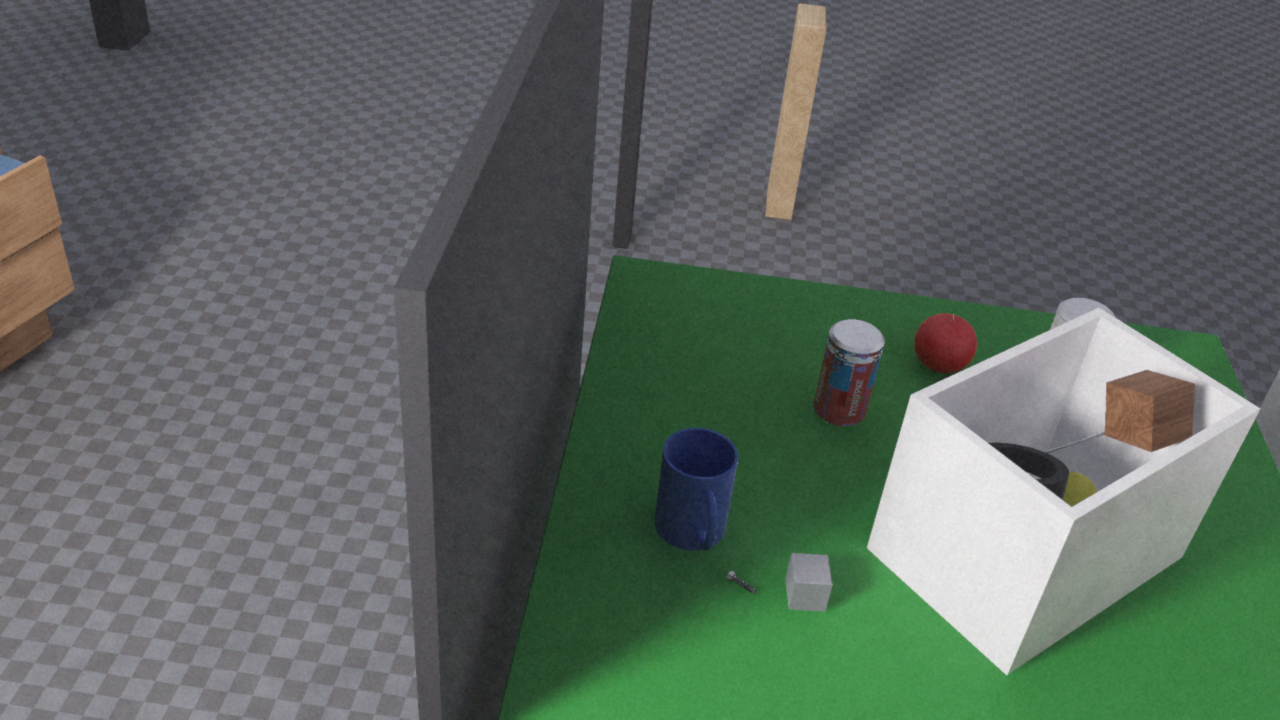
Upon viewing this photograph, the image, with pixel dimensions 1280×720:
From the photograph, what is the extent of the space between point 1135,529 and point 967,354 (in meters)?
0.401

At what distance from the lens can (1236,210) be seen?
11.384 feet

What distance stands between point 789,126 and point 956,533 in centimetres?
202.4

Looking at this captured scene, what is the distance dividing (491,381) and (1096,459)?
2.445 feet

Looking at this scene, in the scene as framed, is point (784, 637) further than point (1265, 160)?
No

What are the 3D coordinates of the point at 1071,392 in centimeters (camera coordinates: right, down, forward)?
(50.0, 3.8, 137.8)

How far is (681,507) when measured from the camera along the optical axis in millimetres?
1250

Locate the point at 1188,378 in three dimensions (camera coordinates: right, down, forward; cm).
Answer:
(57.4, 1.9, 124.5)

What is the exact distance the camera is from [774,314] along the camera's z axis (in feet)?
5.397

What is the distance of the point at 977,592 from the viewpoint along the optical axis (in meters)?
1.185

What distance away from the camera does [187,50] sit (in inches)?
147.43

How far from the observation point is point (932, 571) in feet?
4.040

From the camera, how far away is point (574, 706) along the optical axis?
3.668 ft

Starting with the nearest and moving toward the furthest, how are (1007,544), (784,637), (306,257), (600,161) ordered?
(1007,544)
(784,637)
(306,257)
(600,161)

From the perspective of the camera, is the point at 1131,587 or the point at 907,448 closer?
the point at 907,448

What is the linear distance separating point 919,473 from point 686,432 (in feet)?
0.812

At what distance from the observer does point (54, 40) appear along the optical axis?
12.221ft
